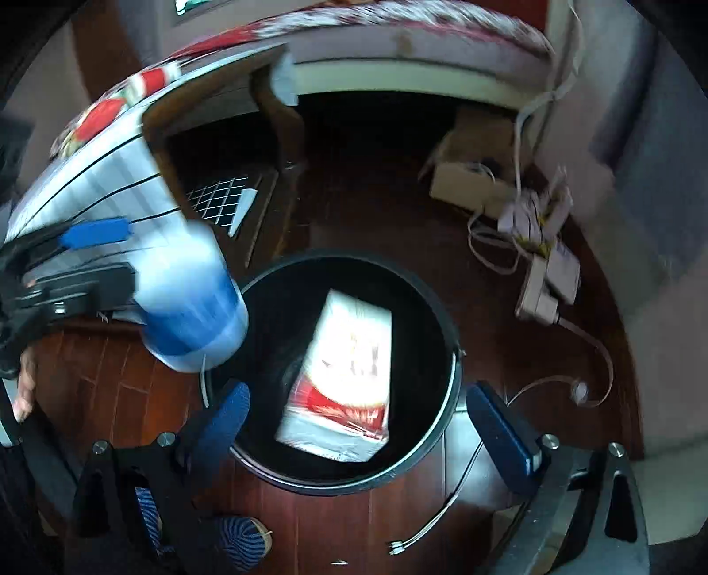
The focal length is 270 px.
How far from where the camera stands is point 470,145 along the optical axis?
2.308 ft

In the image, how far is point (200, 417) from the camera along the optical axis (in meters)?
0.077

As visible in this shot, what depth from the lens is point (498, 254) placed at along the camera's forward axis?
1.878ft

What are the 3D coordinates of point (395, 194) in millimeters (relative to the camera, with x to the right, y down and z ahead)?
(107, -300, 693)

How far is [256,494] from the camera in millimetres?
358

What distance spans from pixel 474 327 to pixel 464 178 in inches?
14.67

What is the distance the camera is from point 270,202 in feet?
1.904

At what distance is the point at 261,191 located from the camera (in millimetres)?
606

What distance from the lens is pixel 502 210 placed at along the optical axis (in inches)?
23.58

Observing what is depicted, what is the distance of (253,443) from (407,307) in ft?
0.701

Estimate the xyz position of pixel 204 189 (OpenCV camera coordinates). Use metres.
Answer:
(-0.435, -0.329, 0.640)

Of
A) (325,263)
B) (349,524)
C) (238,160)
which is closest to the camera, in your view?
(325,263)

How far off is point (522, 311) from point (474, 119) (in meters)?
0.606

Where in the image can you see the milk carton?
(345,376)

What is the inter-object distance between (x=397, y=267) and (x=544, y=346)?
0.406 meters

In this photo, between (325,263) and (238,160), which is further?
(238,160)

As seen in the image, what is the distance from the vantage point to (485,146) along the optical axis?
68.6 cm

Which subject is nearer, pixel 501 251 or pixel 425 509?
pixel 425 509
